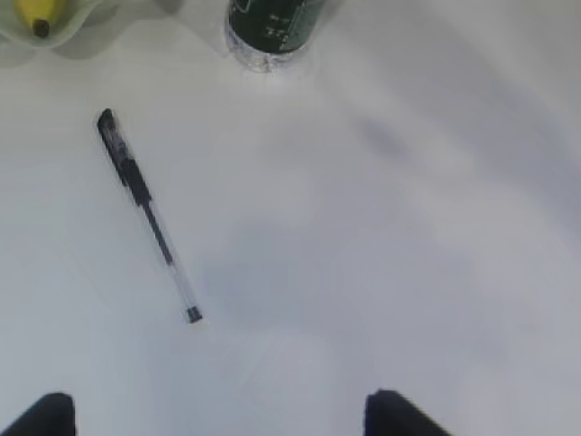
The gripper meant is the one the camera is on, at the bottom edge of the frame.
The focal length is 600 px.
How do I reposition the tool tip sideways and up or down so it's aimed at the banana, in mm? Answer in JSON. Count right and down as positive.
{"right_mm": -104, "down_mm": -85}
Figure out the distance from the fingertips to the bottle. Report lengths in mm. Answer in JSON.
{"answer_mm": 321}
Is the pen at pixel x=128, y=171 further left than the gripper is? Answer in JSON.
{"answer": true}
